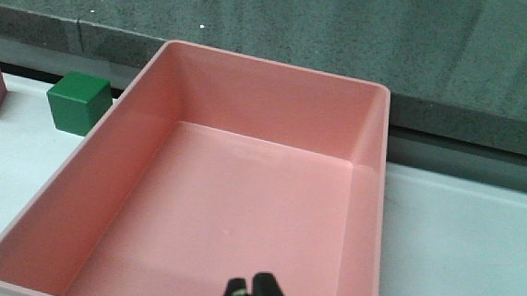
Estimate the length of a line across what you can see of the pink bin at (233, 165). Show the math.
Physical size ≈ 25.1 cm
Opposite edges: (29, 203), (380, 224)
Apparent size = √((380 - 29)² + (224 - 203)²) = 352 px
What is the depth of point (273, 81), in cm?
49.1
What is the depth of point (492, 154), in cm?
51.3
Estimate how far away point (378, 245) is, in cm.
32.4
